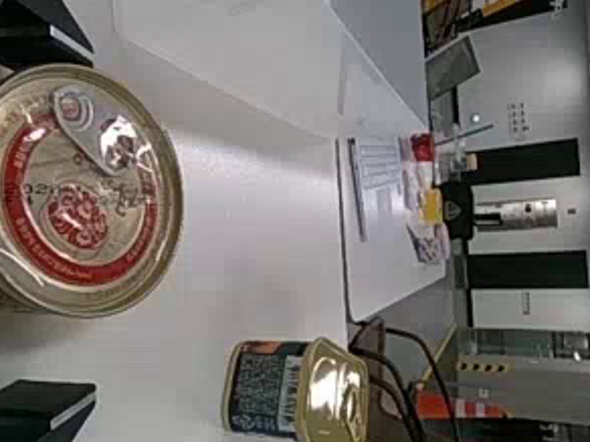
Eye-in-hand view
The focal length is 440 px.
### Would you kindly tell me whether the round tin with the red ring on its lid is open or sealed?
It is sealed, with its pull tab still lying on the lid.

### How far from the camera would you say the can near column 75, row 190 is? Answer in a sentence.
The distance from the camera to the can near column 75, row 190 is 5.1 inches.

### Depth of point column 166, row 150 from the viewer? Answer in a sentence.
In camera coordinates, point column 166, row 150 has a depth of 6.5 inches.

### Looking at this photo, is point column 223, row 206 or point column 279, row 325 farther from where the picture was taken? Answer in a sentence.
Comparing point column 223, row 206 with point column 279, row 325, the object at greater depth is point column 279, row 325.

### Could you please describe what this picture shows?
The photo, which appears turned on its side, shows a round metal tin with a pull ring and a smaller squarish one on a white surface, with dark gripper fingers at the left edge and a cluttered table and workspace in the background.

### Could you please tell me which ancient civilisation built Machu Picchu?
Machu Picchu was built by the Inca civilisation.

